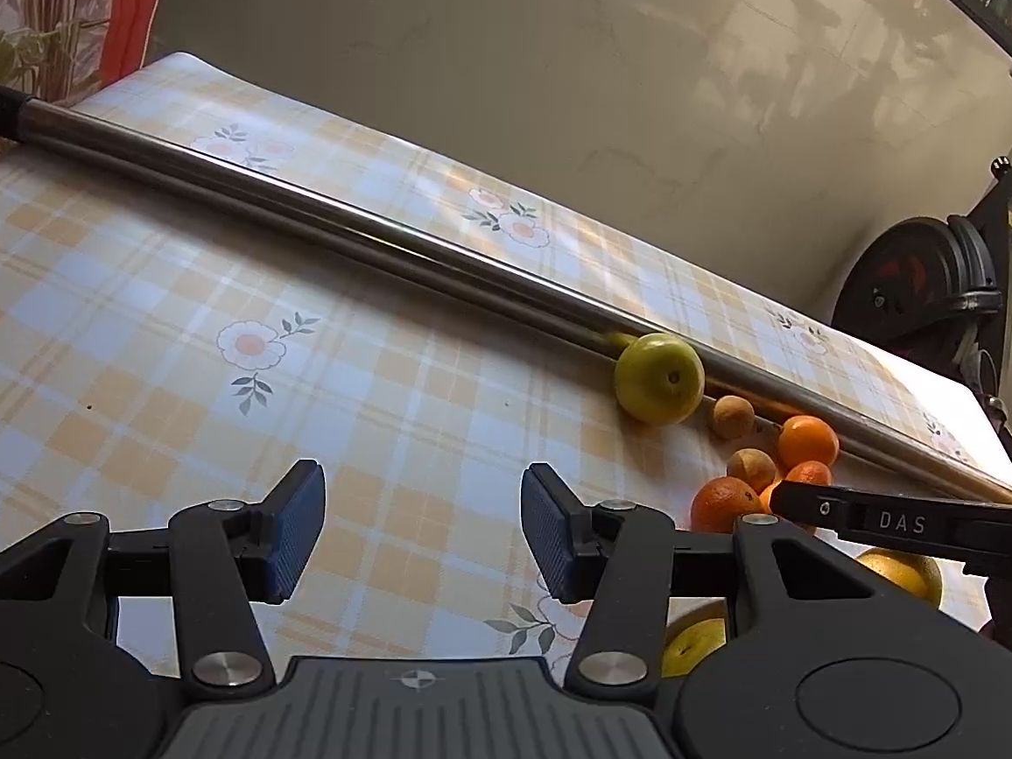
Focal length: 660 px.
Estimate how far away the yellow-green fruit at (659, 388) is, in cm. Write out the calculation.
Physical span ≈ 4.7 cm
Edges: (659, 333), (659, 425)
Span in pixels = 425 - 333 = 92 px
Distance from the camera = focal length * physical span / span in pixels = 660 * 4.7 / 92 = 33.7 cm
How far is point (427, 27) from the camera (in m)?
1.300
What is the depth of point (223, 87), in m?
0.488
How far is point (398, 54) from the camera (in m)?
1.344
